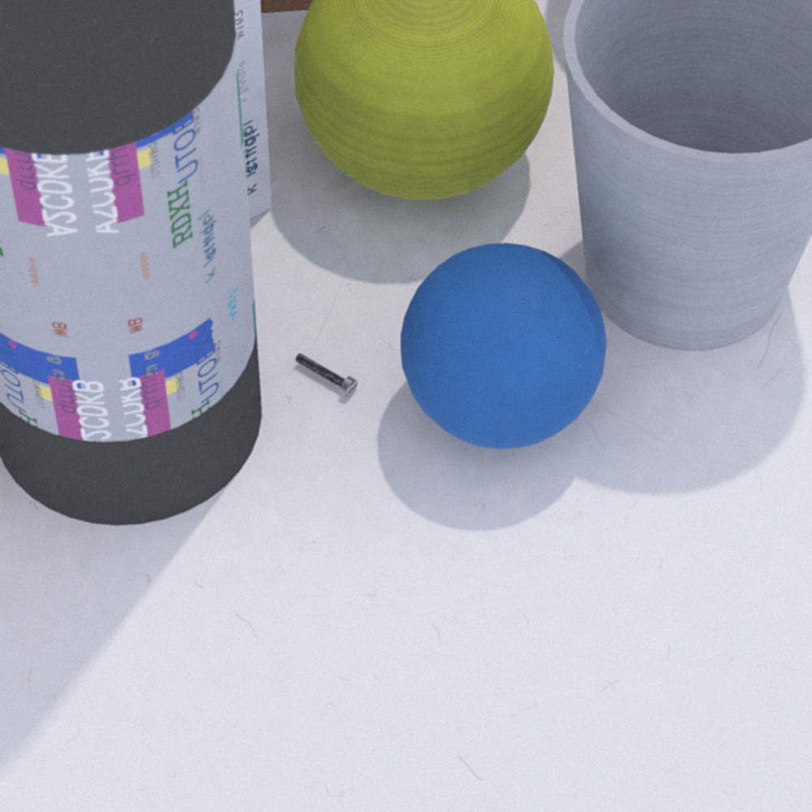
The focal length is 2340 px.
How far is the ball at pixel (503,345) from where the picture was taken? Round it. 61cm
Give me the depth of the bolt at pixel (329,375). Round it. 67cm
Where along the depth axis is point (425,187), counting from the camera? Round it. 68cm
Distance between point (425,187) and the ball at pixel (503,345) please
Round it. 8cm
